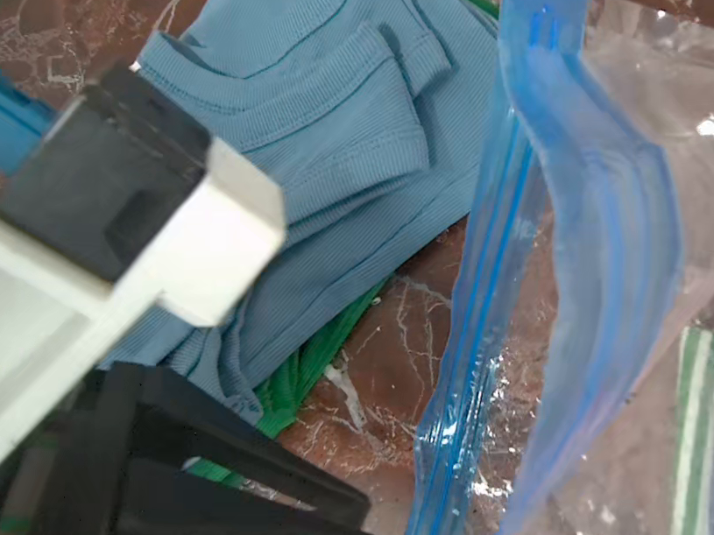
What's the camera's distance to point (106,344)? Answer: 13.4 cm
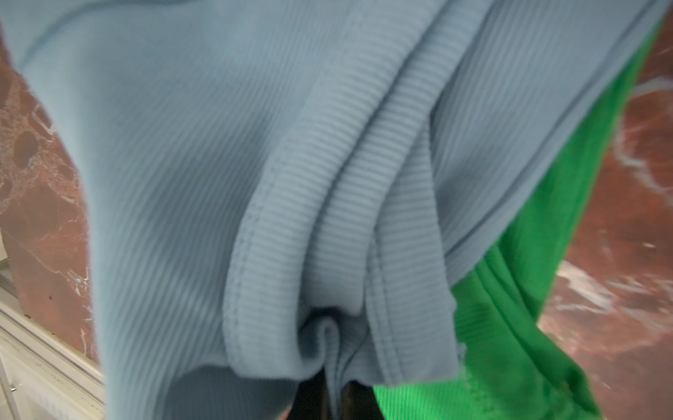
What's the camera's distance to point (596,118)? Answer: 6.7 cm
